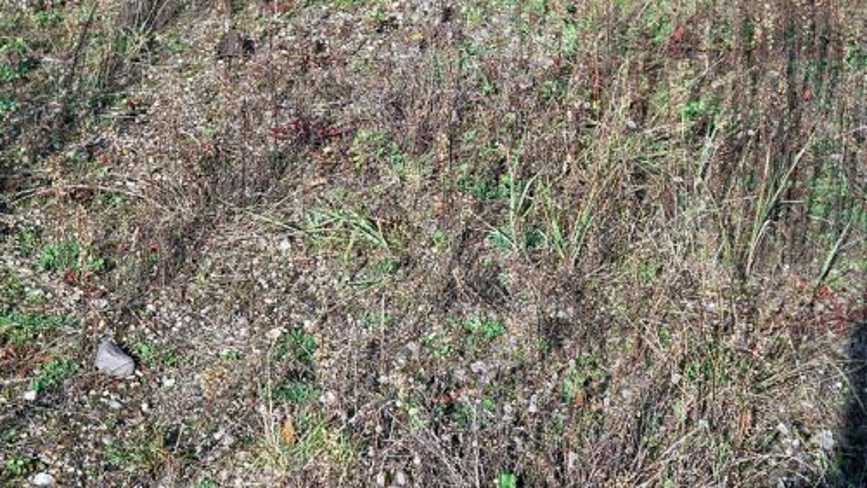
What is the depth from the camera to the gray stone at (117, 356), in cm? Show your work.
Edges: (94, 361), (135, 361)
Physical size across the line of sight ≈ 15.0 cm
Size in pixels = 135 - 94 = 41 px
Focal length ≈ 1170 px
Distance = focal length · physical size / size in pixels = 1170 · 15.0 / 41 = 428.0 cm
